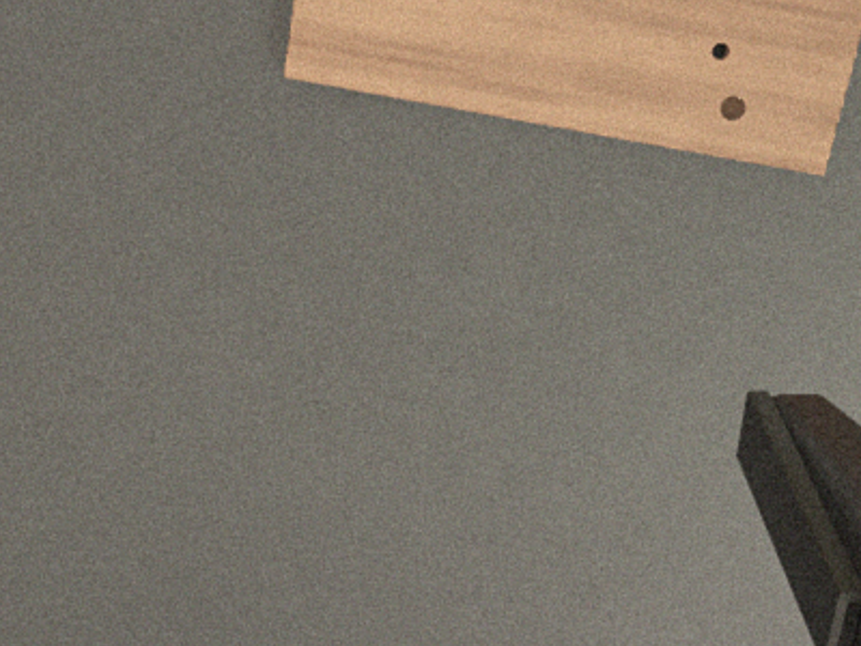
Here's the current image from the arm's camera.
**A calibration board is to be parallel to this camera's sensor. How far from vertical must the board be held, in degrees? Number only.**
74

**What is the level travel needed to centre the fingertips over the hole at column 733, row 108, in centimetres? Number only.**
7

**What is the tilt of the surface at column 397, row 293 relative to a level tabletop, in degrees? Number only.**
0

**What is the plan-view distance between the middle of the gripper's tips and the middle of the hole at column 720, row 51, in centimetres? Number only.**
7

